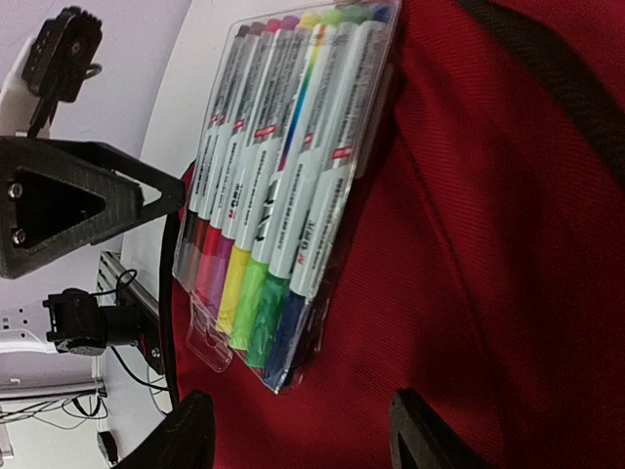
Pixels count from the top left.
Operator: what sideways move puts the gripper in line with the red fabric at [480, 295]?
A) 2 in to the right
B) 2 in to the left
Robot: A) 2 in to the right
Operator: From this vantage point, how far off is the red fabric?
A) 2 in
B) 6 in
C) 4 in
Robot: C) 4 in
